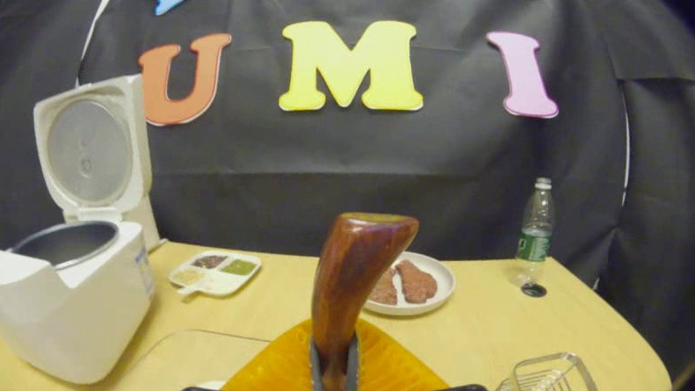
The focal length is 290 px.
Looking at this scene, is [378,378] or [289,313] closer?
[378,378]

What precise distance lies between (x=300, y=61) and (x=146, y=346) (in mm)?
776

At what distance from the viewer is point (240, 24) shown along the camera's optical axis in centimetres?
63.7

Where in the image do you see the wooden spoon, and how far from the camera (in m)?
(352, 283), 0.099 m

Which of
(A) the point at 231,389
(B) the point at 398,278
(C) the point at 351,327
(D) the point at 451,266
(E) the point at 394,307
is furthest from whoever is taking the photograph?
(D) the point at 451,266

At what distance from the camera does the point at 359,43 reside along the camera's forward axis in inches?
26.11

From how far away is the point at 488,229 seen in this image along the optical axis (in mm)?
738

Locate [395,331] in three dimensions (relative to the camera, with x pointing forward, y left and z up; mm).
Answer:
(358, -72, -219)

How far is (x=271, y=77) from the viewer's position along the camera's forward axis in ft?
2.212

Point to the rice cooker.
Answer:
(62, 301)

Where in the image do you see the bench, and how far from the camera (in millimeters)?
(485, 327), 349 millimeters

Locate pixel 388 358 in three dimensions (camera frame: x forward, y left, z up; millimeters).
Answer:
(96, -18, -75)

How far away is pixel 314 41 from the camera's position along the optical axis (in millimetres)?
660

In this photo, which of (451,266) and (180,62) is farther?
(180,62)

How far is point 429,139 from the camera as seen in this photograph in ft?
2.293

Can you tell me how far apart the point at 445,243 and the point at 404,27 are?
699mm

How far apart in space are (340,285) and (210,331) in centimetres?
35.0

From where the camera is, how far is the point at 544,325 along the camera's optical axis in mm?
323

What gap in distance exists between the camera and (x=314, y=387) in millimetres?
76

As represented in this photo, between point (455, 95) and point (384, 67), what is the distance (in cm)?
20.7
